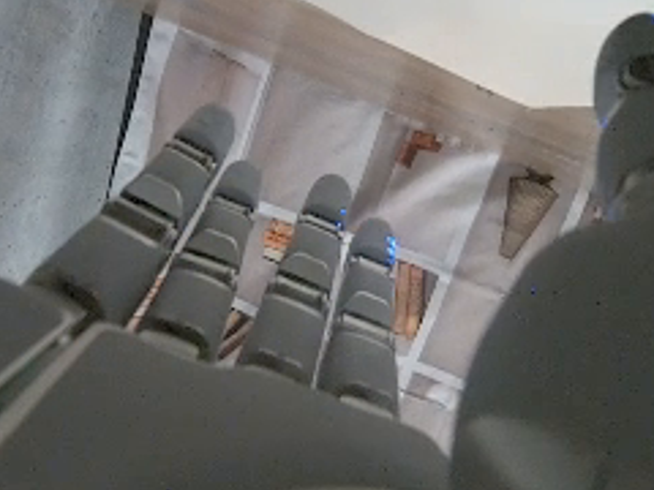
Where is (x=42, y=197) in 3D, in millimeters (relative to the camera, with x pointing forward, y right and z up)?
(942, -450, 70)

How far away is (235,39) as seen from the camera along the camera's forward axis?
78.4 centimetres

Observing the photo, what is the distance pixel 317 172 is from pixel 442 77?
485mm

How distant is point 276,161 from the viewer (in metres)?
0.95

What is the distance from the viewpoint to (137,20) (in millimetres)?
1117

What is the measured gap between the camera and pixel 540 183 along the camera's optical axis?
0.95m

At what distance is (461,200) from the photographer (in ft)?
3.12

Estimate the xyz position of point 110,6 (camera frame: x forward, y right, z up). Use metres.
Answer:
(0.977, -0.356, 0.362)

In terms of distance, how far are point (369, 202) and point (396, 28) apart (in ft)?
1.94

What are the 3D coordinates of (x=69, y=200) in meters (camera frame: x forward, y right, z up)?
(1.064, -0.459, 0.075)

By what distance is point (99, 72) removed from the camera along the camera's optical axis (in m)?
1.02

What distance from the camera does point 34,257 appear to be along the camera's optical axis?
99.2cm

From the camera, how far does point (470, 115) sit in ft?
2.06

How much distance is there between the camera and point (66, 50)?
86.9cm
